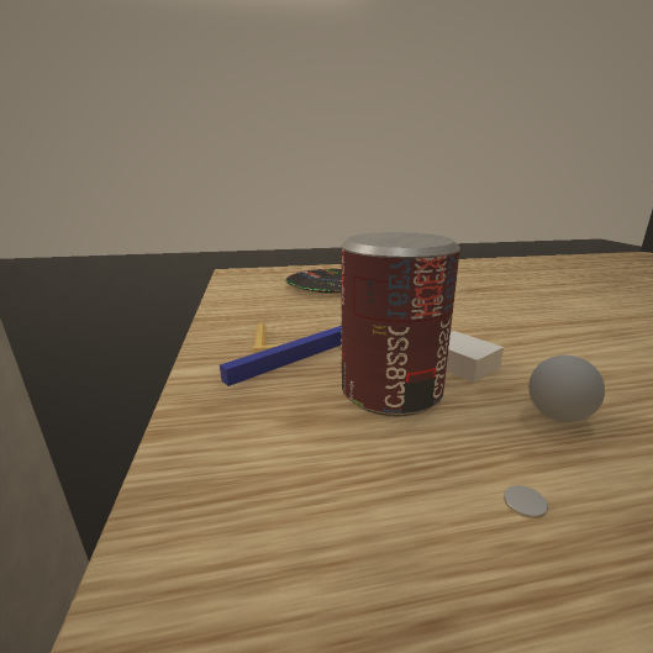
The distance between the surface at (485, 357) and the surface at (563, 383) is 2.9 inches.
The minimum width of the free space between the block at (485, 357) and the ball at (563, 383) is 1.6 inches.
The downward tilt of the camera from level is 20 degrees.
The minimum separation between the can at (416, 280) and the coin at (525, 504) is 2.9 inches.
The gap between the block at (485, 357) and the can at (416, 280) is 0.8 inches.
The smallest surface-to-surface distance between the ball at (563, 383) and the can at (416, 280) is 2.1 inches.
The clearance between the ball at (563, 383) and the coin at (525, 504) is 2.5 inches.
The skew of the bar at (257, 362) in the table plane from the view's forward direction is 50 degrees.
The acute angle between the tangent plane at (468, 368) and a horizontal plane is 90 degrees.
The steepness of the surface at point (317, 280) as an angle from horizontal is 2 degrees.
